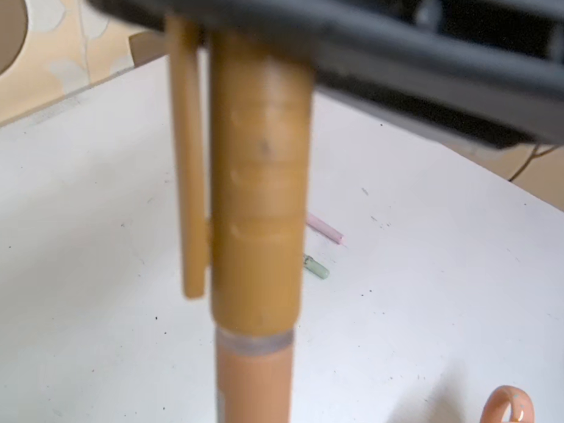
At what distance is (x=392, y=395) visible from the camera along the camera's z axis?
0.354 meters

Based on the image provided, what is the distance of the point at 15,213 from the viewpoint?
41.6cm

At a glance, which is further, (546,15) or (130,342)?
(130,342)

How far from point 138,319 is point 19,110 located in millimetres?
364

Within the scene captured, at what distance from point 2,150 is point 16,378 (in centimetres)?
28.4

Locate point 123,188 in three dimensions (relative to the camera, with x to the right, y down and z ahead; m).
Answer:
(-0.186, -0.023, 0.467)

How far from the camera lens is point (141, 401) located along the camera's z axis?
12.25 inches

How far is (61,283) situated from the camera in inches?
14.60

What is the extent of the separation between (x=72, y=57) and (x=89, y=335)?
40.5cm

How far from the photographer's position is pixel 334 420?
330mm

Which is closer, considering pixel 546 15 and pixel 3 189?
pixel 546 15

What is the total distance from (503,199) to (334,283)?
0.285 metres

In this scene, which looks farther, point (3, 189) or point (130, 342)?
point (3, 189)

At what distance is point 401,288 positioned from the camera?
0.437 m

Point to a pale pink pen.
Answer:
[325, 228]

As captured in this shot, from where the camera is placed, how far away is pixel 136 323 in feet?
1.169

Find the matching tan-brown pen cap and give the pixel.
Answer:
(260, 181)

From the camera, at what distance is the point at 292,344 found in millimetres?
59

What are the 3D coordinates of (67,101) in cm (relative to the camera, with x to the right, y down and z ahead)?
(-29.6, -13.9, 55.8)
